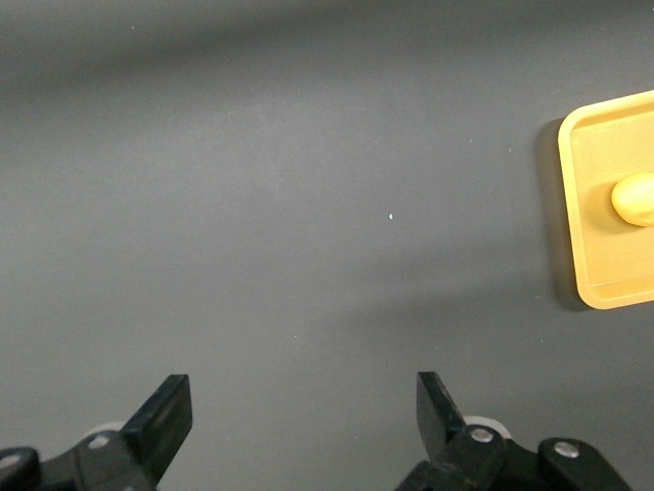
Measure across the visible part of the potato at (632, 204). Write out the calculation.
True span: about 6.0 cm
Opposite edges: (632, 176), (632, 224)
Span in pixels = 224 - 176 = 48 px
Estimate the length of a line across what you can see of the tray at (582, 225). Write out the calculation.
True span: about 26.5 cm
Opposite edges: (605, 101), (605, 308)
Span in pixels = 308 - 101 = 207 px
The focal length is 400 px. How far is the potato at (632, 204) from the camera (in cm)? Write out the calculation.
Distance = focal length * true span / span in pixels = 400 * 6.0 / 48 = 50.0 cm
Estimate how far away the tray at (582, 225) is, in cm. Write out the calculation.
Distance = focal length * true span / span in pixels = 400 * 26.5 / 207 = 51.2 cm
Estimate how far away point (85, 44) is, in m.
0.522
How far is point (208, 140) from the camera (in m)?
0.535
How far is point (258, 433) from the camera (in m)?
0.601
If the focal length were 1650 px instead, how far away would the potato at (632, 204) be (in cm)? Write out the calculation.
Distance = focal length * true span / span in pixels = 1650 * 6.0 / 48 = 206.2 cm
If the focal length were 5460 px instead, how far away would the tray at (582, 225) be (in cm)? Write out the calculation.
Distance = focal length * true span / span in pixels = 5460 * 26.5 / 207 = 699.0 cm
